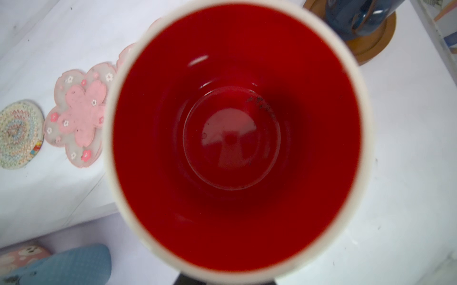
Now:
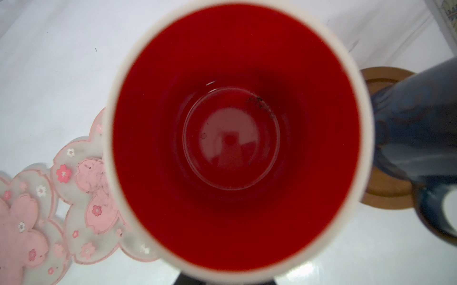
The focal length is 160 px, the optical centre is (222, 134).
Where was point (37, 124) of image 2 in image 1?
[105, 36]
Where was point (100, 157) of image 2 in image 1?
hidden
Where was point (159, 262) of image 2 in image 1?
hidden
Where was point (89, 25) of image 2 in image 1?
out of view
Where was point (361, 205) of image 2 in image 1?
hidden
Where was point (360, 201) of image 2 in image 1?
hidden
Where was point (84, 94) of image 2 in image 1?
[140, 14]
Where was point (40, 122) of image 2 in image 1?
[108, 34]
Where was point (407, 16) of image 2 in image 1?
out of view
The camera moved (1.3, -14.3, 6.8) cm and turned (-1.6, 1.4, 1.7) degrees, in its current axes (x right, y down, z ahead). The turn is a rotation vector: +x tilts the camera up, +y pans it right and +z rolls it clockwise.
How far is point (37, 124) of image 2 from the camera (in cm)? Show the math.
Same point in image 1: (105, 36)
Lens distortion: small, but non-square pixels can throw off triangulation
Depth ≈ 18.8 cm
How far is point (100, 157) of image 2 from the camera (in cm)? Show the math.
Same point in image 1: hidden, so can't triangulate
Depth ≈ 17.3 cm
